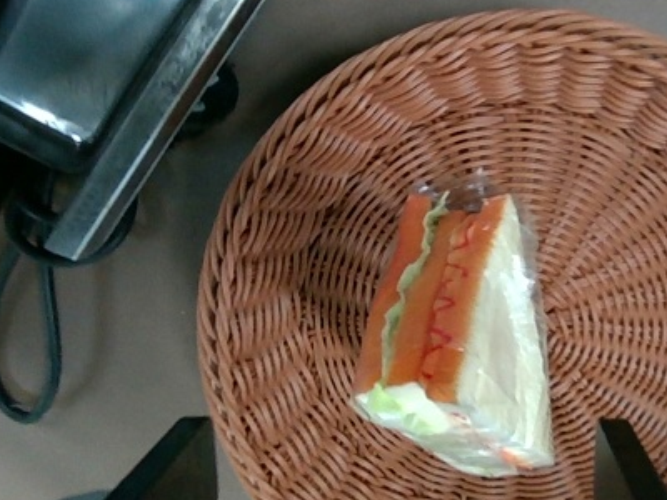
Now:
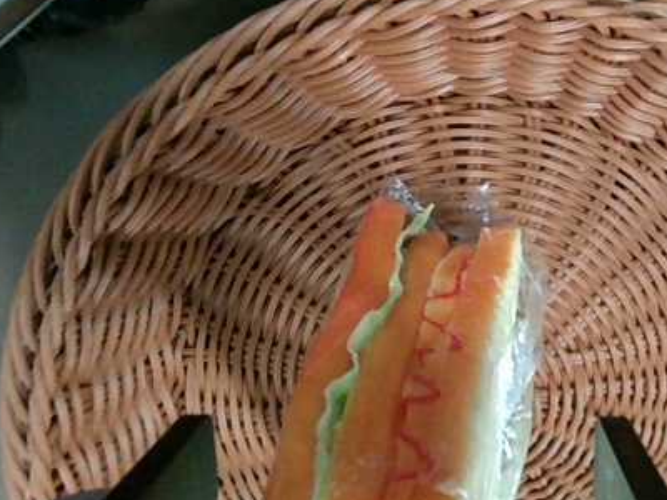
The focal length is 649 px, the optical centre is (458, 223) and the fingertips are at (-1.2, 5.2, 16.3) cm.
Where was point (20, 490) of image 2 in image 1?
[223, 430]
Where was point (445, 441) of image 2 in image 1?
[457, 326]
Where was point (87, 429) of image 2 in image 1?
[256, 389]
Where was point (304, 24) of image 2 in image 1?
[331, 92]
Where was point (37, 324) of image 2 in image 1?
[213, 321]
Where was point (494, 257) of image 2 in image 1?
[490, 216]
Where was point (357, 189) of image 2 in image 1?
[398, 193]
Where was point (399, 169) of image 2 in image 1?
[423, 173]
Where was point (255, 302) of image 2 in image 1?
[348, 288]
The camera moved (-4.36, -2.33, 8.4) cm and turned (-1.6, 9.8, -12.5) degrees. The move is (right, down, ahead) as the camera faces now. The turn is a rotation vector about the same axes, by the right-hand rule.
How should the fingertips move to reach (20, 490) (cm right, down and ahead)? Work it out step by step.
Match in image 1: (223, 430)
Lens distortion: small
Corrected for the turn = (223, 430) rotated by (1.6, -9.8, 12.5) degrees = (49, 355)
Shift in y = 355 - 490 = -135 px
Pixels from centre = 355 - 223 = 132 px
Depth = (focal length × move down - pixels from centre × move ahead) / shift = (649 × (-2.33) - 132 × 8.4) / (-135) = (-1512.17 - 1108.8) / (-135) = -2620.97 / (-135) = 19.4 cm
Right of the camera ≈ -13.2 cm
Down from the camera ≈ 8.1 cm
Offset = (right, down, depth) - fingertips = (-13.2, 8.1, 19.4) - (-1.2, 5.2, 16.3) = (-12.0, 2.9, 3.1) cm
Would closing now pinch that exact spot? no
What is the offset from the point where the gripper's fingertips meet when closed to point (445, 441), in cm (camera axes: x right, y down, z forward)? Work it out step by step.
Match in image 1: (457, 326)
Lens distortion: small
Corrected for the turn = (457, 326) rotated by (1.6, -9.8, 12.5) degrees = (325, 294)
Shift in y = 294 - 441 = -147 px
Pixels from centre = 294 - 223 = 71 px
Depth = (focal length × move down - pixels from centre × move ahead) / shift = (649 × (-2.33) - 71 × 8.4) / (-147) = (-1512.17 - 596.4) / (-147) = -2108.57 / (-147) = 14.3 cm
Right of the camera = (x - centre x) × depth / focal length = (445 - 458) × 14.3 / 649 = -0.3 cm
Down from the camera = (y - centre y) × depth / focal length = (441 - 223) × 14.3 / 649 = 4.8 cm
Offset = (right, down, depth) - fingertips = (-0.3, 4.8, 14.3) - (-1.2, 5.2, 16.3) = (0.9, -0.4, -2.0) cm
Would closing now pinch that exact spot? yes
